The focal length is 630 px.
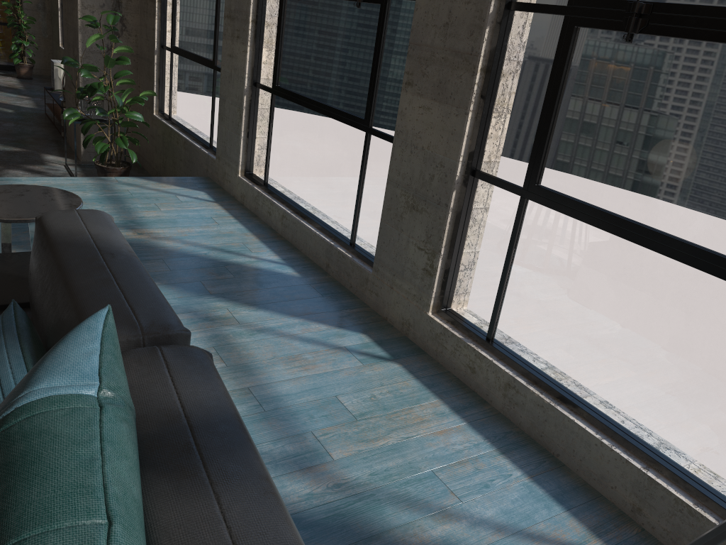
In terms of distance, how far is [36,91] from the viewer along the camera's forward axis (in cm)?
993

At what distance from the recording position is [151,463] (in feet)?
2.98

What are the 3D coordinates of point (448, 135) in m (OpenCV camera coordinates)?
(0.34, -0.55, 2.54)

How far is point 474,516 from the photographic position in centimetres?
187

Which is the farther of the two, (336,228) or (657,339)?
(336,228)

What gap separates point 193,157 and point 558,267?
12.5ft

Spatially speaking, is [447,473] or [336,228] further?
[336,228]

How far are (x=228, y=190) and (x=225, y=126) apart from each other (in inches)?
18.1

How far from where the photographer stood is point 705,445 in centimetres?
182

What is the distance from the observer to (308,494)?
1.86 m

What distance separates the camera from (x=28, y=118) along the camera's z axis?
26.4ft

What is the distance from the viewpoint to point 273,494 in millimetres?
892

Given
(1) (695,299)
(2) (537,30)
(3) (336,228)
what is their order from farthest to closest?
(3) (336,228)
(2) (537,30)
(1) (695,299)

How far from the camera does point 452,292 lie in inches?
107

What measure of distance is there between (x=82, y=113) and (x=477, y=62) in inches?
165

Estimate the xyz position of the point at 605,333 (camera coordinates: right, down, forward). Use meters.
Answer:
(0.80, 0.20, 2.07)

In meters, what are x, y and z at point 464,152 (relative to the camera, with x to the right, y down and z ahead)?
(0.40, -0.48, 2.50)

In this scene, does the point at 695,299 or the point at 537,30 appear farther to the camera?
the point at 537,30

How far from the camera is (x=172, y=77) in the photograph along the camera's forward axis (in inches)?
228

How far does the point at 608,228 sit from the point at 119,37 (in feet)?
18.9

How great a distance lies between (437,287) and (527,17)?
3.66ft

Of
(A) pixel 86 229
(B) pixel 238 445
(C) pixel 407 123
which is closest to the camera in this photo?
(B) pixel 238 445

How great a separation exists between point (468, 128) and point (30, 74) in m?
10.8
